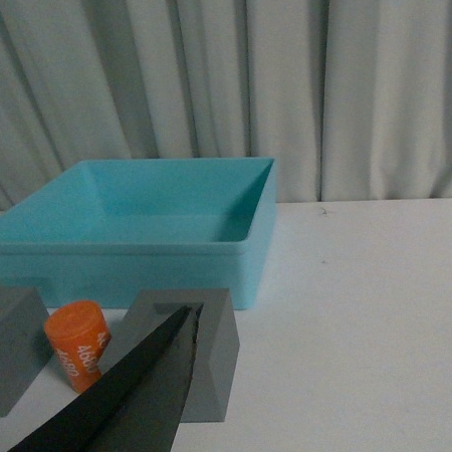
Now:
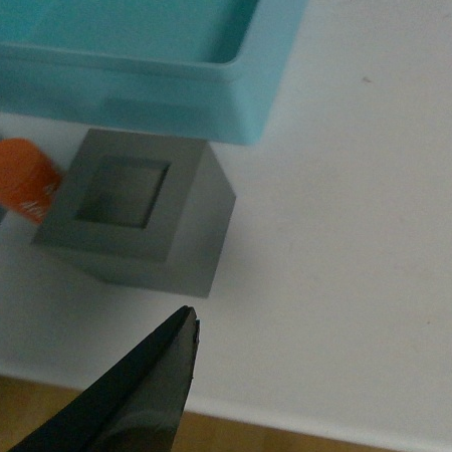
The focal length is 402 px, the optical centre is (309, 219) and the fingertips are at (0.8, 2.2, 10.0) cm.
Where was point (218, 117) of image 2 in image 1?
[228, 285]
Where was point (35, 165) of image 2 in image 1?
[97, 317]
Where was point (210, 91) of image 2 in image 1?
[225, 264]
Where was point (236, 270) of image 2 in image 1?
[246, 396]
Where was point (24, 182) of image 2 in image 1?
[87, 328]
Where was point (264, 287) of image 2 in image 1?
[270, 406]
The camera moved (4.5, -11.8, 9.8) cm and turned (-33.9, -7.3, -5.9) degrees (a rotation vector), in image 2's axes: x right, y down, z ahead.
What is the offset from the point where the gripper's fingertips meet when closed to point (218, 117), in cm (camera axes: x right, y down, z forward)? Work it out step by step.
In image 1: (228, 285)
Lens distortion: small
Corrected for the turn = (228, 285) rotated by (33.9, 7.3, 5.9) degrees = (283, 29)
Parallax in y = 29 − 117 = -88 px
Pixels from centre = 29 − 219 = -190 px
Depth = (focal length × move down − pixels from centre × move ahead) ÷ parallax = (402 × (-11.8) − (-190) × 9.8) ÷ (-88) = (-4743.6 − (-1862)) ÷ (-88) = -2881.6 ÷ (-88) = 32.7 cm
Right of the camera = (x − centre x) × depth ÷ focal length = (218 − 309) × 32.7 ÷ 402 = -7.4 cm
Down from the camera = (y − centre y) × depth ÷ focal length = (117 − 219) × 32.7 ÷ 402 = -8.3 cm
Offset = (right, down, depth) − fingertips = (-7.4, -8.3, 32.7) − (0.8, 2.2, 10.0) = (-8.2, -10.5, 22.7) cm
Between the fingers? no
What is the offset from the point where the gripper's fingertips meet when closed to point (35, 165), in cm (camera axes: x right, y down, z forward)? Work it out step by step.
In image 1: (97, 317)
Lens distortion: small
Corrected for the turn = (97, 317) rotated by (33.9, 7.3, 5.9) degrees = (155, 52)
Parallax in x = 155 − 35 = 120 px
Pixels from centre = 155 − 309 = -154 px
Depth = (focal length × move right − pixels from centre × move ahead) ÷ parallax = (402 × 4.5 − (-154) × 9.8) ÷ 120 = (1809 − (-1509.2)) ÷ 120 = 3318.2 ÷ 120 = 27.7 cm
Right of the camera ≈ -19.1 cm
Down from the camera ≈ -3.8 cm
Offset = (right, down, depth) − fingertips = (-19.1, -3.8, 27.7) − (0.8, 2.2, 10.0) = (-19.9, -6.0, 17.7) cm
Between the fingers? no
